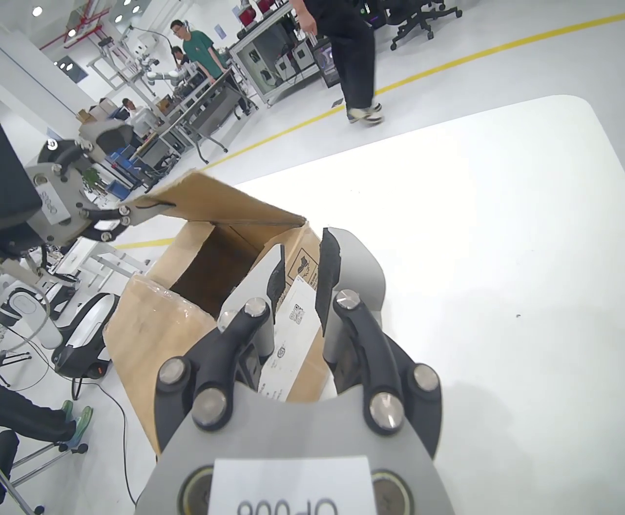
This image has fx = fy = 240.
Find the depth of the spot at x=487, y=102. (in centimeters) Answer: 127.1 cm
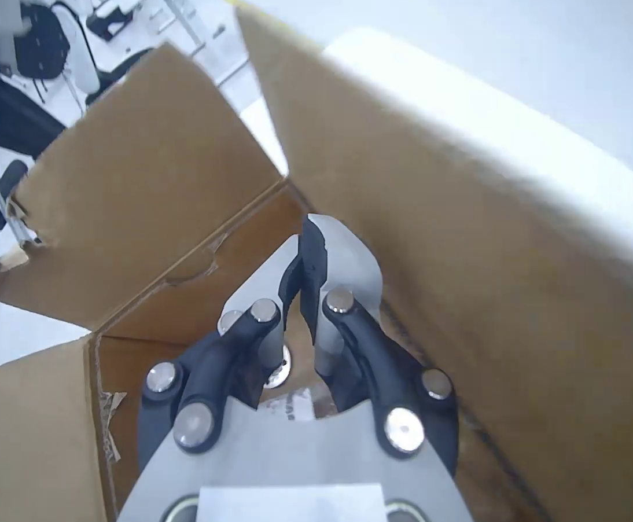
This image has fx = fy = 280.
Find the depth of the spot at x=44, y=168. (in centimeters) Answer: 14.4 cm
